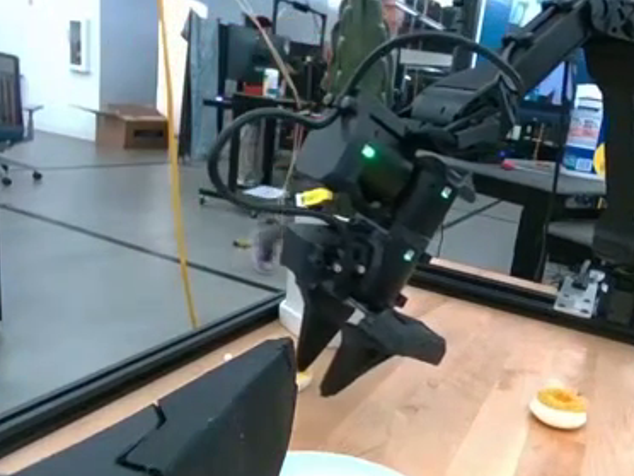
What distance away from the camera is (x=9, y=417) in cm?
40.3

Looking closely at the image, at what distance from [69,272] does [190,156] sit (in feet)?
8.583

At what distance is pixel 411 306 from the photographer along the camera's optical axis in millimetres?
720

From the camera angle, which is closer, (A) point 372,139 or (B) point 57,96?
(A) point 372,139

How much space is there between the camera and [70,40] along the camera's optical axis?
5953mm

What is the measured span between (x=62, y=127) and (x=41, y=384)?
466.6 cm

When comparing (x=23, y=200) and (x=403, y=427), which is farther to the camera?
(x=23, y=200)

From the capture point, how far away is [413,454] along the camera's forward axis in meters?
0.412

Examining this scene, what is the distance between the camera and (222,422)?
3.01 inches

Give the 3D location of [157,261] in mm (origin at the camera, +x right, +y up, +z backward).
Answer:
(-871, -137, -3306)

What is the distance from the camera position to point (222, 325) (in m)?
0.573

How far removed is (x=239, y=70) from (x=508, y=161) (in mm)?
3654

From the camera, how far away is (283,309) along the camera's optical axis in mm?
618

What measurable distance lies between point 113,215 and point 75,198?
1.834ft

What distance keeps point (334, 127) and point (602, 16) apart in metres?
0.287

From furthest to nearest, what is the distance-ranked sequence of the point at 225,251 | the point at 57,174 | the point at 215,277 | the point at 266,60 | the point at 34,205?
the point at 57,174
the point at 266,60
the point at 34,205
the point at 225,251
the point at 215,277

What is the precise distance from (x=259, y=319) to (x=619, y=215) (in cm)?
44.6

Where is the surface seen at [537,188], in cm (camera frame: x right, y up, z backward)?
(44.5, 10.1, -105.9)

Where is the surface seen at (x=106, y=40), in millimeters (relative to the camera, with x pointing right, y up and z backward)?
(-2064, 1986, -6023)

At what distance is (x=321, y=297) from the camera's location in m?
0.482

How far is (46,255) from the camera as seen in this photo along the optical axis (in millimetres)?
3262

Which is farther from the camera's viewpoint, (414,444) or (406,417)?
(406,417)

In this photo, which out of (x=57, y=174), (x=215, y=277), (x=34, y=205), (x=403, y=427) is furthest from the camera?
(x=57, y=174)
